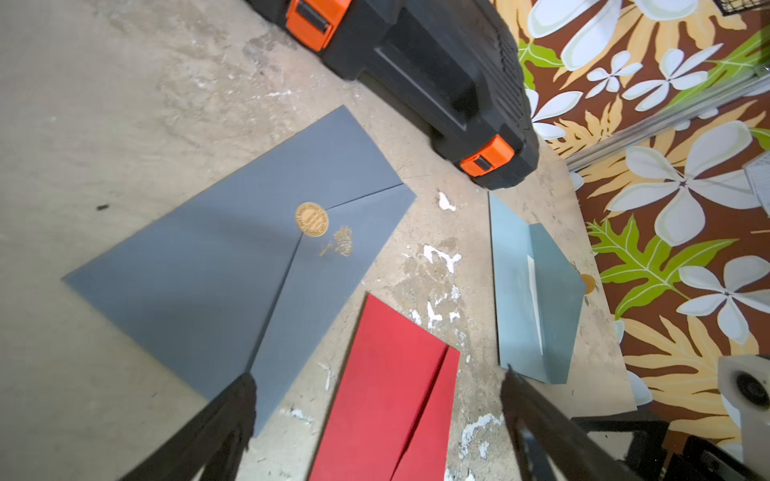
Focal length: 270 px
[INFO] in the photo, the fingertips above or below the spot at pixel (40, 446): above
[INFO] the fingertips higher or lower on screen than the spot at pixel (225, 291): lower
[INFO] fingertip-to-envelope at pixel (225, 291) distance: 10.4 cm
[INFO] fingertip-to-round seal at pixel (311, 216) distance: 13.0 cm
